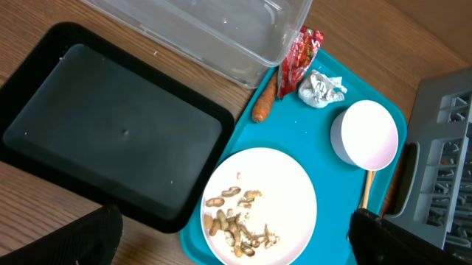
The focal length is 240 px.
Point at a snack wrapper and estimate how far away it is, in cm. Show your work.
Position in the image: (318, 94)
Edge pixels: (301, 85), (343, 96)
Apparent size = sqrt((343 - 301)**2 + (96 - 85)**2) = 43 px
Actual size ~ 7.5 cm
Depth = focal length * actual size / apparent size = 240 * 7.5 / 43 = 41.9 cm
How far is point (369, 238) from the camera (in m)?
0.08
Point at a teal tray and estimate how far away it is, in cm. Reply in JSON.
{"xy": [292, 132], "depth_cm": 41.4}
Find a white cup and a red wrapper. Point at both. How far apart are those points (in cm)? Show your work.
White cup: at (364, 133), depth ~ 43.8 cm
Red wrapper: at (293, 67), depth ~ 40.3 cm
Gap in the image plane ~ 17.8 cm
Depth gap = 43.8 - 40.3 = 3.5 cm
Distance = sqrt(gap in the image plane**2 + depth gap**2) = sqrt(17.8**2 + 3.5**2) = 18.1 cm
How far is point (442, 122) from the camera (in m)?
0.44
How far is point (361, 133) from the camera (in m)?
0.44
